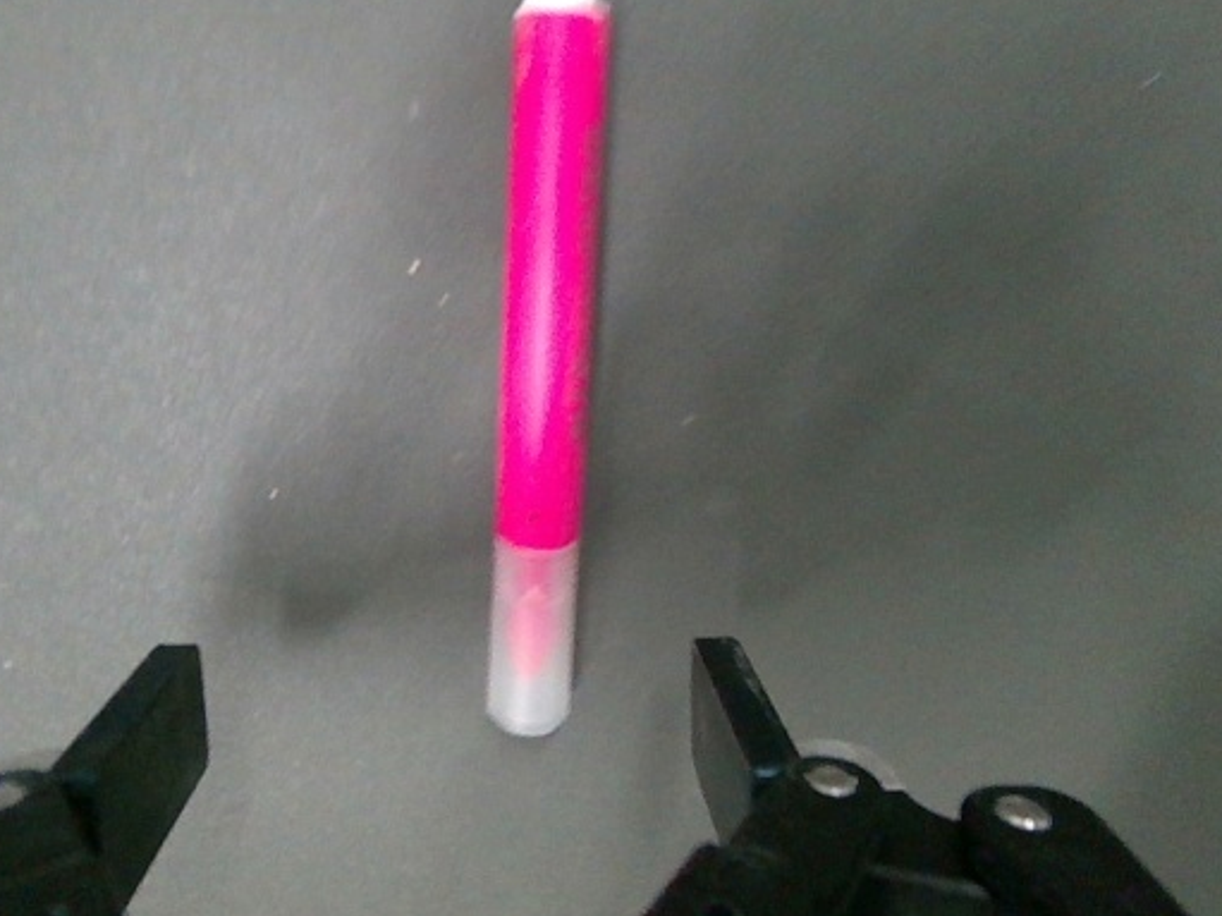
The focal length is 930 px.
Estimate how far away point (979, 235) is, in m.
0.168
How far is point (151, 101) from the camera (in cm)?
15.9
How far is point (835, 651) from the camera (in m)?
0.178
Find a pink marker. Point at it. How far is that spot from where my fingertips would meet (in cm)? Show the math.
Where the fingertips would meet: pixel (451, 709), depth ≈ 16.4 cm
Pink marker: pixel (563, 15), depth ≈ 14.8 cm
Ahead = object depth - fingertip depth = 14.8 - 16.4 = -1.6 cm
Right of the fingertips ≈ 1.9 cm
Down from the fingertips ≈ -11.7 cm
Total distance = √(ahead² + right² + down²) = √((-1.6)² + 1.9² + (-11.7)²) = 12.0 cm
